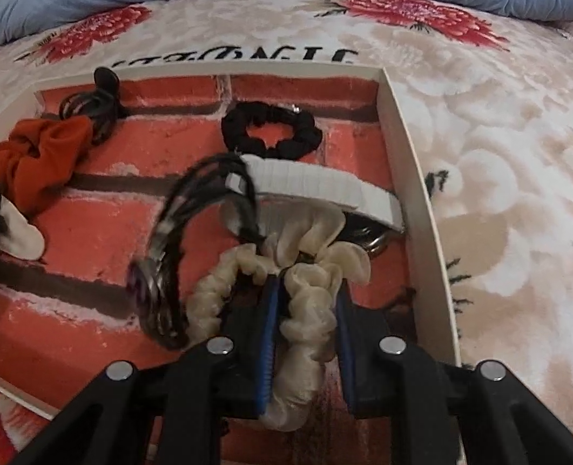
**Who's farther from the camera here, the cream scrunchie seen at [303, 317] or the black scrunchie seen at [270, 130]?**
The black scrunchie is further.

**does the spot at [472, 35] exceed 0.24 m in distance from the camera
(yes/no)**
yes

